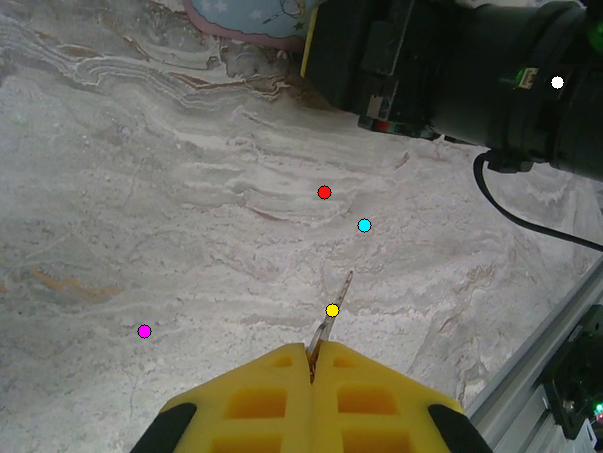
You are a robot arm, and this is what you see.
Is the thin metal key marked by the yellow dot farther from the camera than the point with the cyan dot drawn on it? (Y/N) N
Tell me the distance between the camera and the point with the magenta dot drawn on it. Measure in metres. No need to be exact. The camera is 0.16 metres from the point with the magenta dot drawn on it.
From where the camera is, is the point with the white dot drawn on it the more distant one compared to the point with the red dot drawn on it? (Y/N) N
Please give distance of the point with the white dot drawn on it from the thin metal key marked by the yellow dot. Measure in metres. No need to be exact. roughly 0.15 metres
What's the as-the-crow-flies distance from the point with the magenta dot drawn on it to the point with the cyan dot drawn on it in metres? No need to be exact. About 0.15 metres apart.
